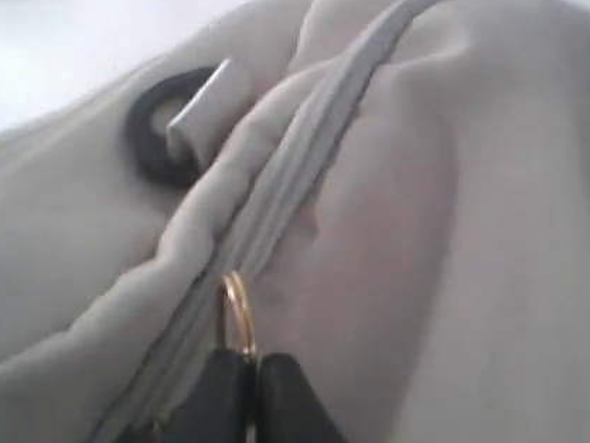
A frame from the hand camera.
(1) What distance separates the surface at (282, 398) from the camera? (in cm)
Solution: 9.8 centimetres
(2) is the camera less than 30 centimetres away from the plain white bench seen at (72, 17)
Solution: nope
(3) the surface at (38, 115) vs the surface at (265, 408), which is further away
Solution: the surface at (38, 115)
(4) Give the 3D distance separating the plain white bench seen at (72, 17) and the surface at (265, 408). (in cm)
Solution: 67.6 centimetres
(5) How far from the camera would you say the surface at (129, 9) is? (in cm)
Solution: 66.5 centimetres
(6) Order the surface at (205, 408) and the surface at (85, 47) by distance to the camera: which is closest?
Solution: the surface at (205, 408)
